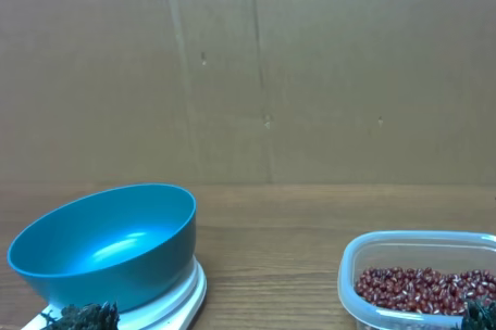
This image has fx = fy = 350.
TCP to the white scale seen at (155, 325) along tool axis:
0.166 m.
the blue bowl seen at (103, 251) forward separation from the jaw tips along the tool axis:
0.260 m.
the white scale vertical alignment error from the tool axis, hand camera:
Down by 0.168 m.
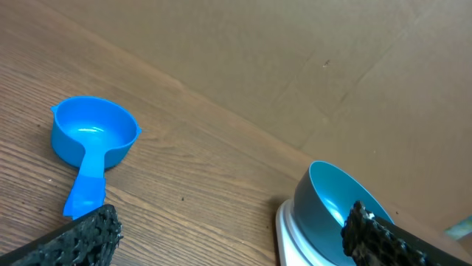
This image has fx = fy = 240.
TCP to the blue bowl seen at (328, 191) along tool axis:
0.264 m.
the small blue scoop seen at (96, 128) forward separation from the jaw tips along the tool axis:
0.209 m.
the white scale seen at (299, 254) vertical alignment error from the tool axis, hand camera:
Down by 0.216 m.
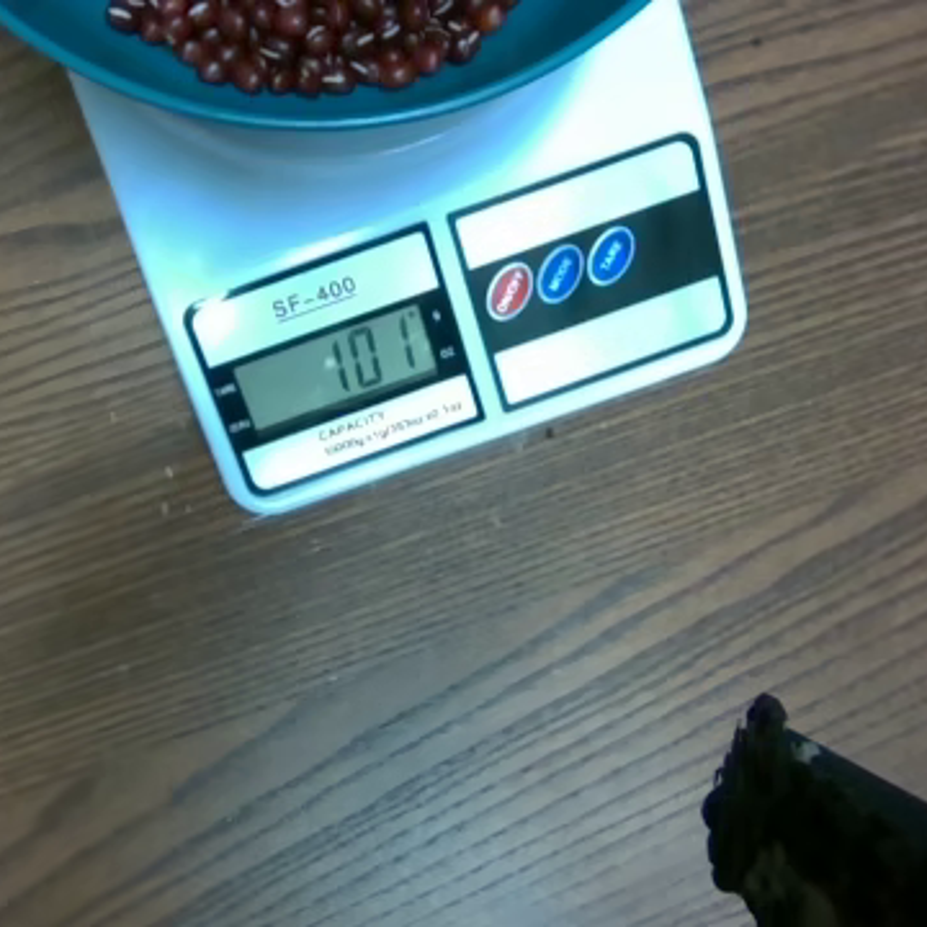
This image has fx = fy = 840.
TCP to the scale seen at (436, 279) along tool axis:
0.151 m.
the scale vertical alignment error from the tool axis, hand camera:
Up by 0.019 m.
